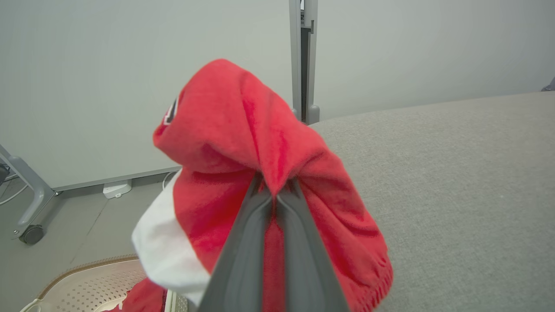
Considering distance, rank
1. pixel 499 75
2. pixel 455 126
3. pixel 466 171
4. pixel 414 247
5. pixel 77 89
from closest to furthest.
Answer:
1. pixel 414 247
2. pixel 466 171
3. pixel 455 126
4. pixel 77 89
5. pixel 499 75

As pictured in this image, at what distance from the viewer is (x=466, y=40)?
649mm

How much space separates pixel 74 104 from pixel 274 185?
792mm

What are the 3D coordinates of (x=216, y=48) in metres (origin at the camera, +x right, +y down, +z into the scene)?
(-0.161, -0.290, 0.572)

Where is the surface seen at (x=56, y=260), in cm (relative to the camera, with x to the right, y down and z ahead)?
(-67.3, 32.6, 61.4)

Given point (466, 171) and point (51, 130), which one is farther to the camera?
point (51, 130)

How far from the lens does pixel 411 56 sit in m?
0.663

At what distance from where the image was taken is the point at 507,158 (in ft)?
0.931

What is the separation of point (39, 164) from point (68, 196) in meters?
0.197

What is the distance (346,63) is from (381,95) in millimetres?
191

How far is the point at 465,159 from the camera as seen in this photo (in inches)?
11.55

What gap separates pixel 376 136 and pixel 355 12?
0.411m

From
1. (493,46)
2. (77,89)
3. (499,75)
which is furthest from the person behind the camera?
(499,75)

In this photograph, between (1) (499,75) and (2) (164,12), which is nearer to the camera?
(2) (164,12)

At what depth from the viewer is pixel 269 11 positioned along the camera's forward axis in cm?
54.1

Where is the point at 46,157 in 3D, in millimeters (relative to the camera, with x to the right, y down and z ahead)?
(-770, 9, 679)

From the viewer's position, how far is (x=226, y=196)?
0.314 feet

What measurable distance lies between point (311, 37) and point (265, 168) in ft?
2.036

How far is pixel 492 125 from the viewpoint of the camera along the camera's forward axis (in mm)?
348

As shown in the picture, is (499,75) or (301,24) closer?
(301,24)

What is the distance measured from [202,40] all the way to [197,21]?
4.5 centimetres

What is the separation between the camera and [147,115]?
0.652m

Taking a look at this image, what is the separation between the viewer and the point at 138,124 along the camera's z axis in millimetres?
665
